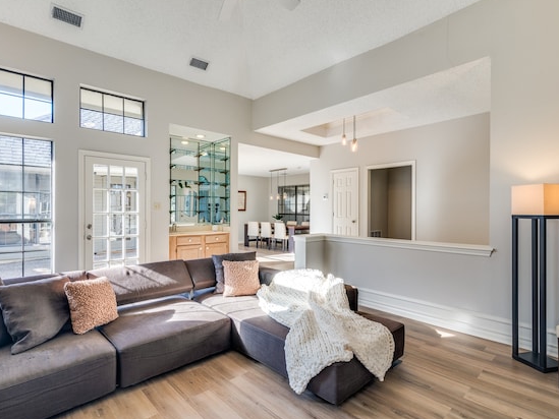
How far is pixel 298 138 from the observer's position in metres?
6.39

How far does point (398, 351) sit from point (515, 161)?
2.12 metres

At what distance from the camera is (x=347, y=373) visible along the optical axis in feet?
6.55

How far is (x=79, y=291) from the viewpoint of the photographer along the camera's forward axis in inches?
91.6

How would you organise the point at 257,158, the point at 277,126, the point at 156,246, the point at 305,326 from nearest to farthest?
the point at 305,326 → the point at 156,246 → the point at 277,126 → the point at 257,158

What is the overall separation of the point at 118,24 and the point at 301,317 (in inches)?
158

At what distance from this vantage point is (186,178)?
532 cm

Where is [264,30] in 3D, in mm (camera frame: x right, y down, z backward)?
(-208, -2382, -3983)

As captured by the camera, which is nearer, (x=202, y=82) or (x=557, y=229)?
(x=557, y=229)

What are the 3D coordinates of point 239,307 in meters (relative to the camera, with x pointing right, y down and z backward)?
(-0.39, 0.95, -2.88)

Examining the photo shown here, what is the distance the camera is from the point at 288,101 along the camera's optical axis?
4928mm

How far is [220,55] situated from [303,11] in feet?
4.88

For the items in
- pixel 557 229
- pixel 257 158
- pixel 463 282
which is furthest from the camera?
pixel 257 158

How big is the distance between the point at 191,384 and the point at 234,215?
137 inches

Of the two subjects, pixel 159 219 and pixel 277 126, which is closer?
pixel 159 219

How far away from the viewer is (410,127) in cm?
565

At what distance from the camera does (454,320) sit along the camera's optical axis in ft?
10.9

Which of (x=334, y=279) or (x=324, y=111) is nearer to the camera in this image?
(x=334, y=279)

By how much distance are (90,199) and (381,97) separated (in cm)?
407

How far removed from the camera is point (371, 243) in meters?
4.11

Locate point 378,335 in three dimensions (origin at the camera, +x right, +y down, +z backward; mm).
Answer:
(743, 951, -2293)

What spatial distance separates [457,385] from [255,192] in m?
9.86

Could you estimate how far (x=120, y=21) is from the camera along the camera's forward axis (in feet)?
11.9
